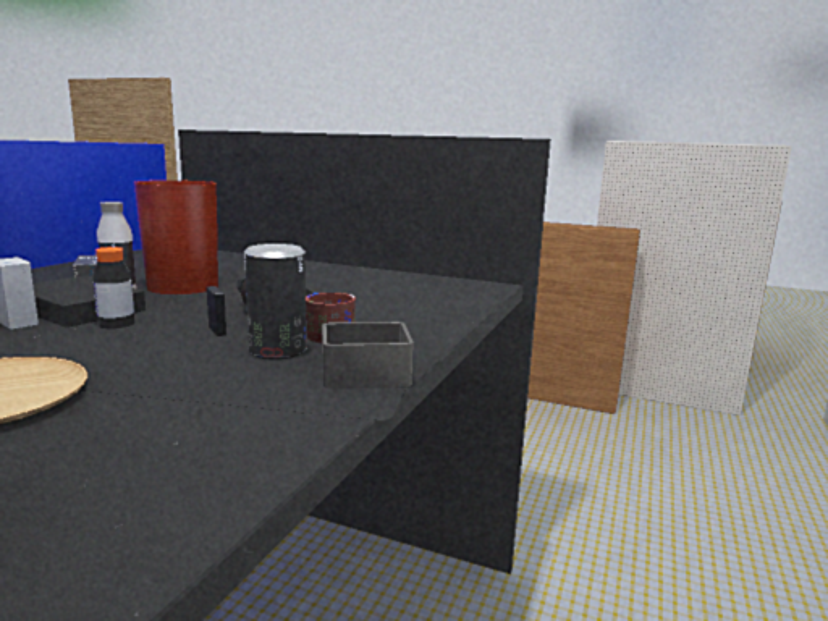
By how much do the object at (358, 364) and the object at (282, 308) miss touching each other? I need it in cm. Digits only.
3.6

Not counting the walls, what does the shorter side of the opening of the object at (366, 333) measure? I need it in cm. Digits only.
7.0

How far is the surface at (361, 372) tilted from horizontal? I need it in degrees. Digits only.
90

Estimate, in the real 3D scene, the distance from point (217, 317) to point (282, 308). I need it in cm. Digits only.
13.0

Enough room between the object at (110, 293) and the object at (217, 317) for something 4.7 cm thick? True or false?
True

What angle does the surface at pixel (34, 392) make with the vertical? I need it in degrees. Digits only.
90

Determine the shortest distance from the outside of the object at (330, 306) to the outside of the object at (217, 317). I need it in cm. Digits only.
9.9

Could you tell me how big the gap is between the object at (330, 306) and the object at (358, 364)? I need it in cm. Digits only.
6.2

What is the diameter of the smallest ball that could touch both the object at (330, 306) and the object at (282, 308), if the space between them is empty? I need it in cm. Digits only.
1.8

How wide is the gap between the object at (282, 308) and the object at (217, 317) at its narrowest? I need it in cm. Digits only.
6.0

